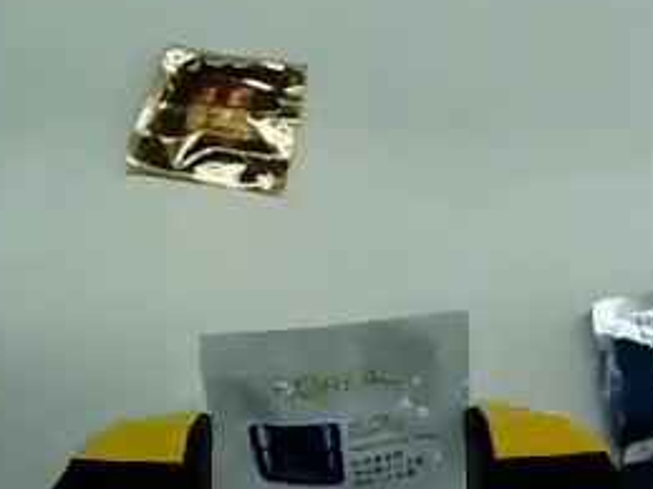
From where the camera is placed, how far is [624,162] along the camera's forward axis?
227 millimetres

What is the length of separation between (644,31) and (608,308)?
191 mm

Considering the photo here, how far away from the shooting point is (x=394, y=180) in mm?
207

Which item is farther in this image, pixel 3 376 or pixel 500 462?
pixel 3 376

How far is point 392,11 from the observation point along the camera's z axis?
0.242 meters

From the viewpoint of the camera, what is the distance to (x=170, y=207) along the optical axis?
0.629ft

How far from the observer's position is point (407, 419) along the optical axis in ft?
0.393

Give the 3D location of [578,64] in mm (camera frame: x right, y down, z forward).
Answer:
(133, -91, 246)

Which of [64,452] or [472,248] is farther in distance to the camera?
[472,248]

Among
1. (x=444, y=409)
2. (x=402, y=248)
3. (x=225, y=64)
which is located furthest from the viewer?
(x=225, y=64)

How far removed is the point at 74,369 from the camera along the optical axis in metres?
0.167

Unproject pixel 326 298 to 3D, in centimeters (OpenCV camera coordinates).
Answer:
(0.0, 1.9, 18.7)

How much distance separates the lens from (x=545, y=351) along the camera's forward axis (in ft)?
0.620

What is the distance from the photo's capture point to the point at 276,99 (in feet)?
0.701

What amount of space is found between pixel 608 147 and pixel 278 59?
0.533ft

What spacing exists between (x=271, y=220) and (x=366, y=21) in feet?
0.369

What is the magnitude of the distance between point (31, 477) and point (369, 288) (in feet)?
0.457

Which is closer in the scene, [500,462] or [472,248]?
[500,462]

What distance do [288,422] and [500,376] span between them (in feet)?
0.319

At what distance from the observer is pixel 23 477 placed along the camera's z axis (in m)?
0.150

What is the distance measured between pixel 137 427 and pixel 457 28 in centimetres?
22.7

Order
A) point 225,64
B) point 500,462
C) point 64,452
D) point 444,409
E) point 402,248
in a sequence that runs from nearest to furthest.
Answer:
point 500,462, point 444,409, point 64,452, point 402,248, point 225,64

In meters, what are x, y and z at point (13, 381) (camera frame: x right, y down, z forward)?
(-0.109, 0.052, 0.161)
